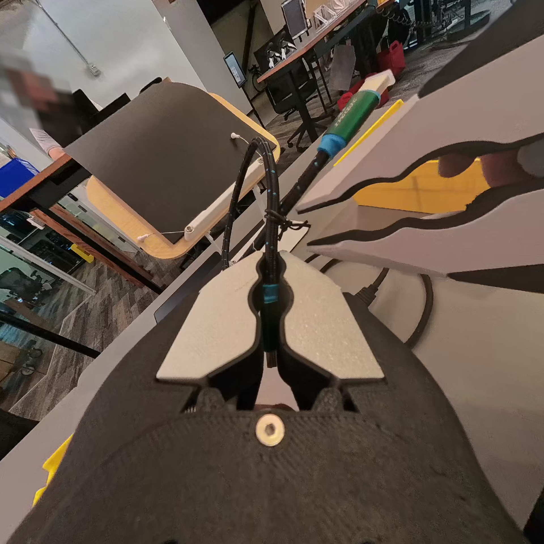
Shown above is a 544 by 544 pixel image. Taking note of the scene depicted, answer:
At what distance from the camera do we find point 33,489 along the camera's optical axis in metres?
0.457

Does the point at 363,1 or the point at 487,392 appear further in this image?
the point at 363,1

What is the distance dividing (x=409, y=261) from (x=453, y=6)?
4.934 metres

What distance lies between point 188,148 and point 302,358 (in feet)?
1.654

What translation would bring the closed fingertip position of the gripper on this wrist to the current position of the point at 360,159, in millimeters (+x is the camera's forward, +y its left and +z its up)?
(-50, -36, 35)

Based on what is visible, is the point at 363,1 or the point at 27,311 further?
the point at 27,311

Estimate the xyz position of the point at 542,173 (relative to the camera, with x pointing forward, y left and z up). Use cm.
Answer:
(9.0, -10.7, 3.9)

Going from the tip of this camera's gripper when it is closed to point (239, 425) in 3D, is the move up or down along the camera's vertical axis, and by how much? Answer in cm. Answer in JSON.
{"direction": "down", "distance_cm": 4.4}

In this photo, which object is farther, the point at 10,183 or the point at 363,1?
the point at 363,1

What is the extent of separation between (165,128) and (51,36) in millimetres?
4646

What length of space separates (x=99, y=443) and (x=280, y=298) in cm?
7.4

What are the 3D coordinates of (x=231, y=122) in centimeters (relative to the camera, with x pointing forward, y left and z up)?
(47.4, 8.3, 31.0)

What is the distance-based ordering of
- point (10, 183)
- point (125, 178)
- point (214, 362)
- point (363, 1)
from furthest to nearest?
1. point (363, 1)
2. point (10, 183)
3. point (125, 178)
4. point (214, 362)

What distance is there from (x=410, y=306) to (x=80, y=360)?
3092mm

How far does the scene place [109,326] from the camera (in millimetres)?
2497

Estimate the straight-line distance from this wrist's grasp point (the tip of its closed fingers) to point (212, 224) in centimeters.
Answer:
31.3

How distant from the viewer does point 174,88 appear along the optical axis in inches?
20.27

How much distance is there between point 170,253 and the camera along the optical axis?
15.89 inches

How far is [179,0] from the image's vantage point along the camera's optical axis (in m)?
4.566

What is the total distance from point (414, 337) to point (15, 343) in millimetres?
5234

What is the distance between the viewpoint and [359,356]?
0.068m

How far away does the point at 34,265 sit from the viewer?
4.792 metres

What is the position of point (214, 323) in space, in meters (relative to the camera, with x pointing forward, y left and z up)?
(0.080, 0.020, -0.018)

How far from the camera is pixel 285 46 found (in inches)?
81.78

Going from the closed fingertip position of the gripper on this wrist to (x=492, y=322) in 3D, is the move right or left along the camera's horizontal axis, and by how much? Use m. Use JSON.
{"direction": "right", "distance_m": 0.235}

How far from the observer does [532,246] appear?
0.075 meters

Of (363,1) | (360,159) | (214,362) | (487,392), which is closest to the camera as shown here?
(214,362)
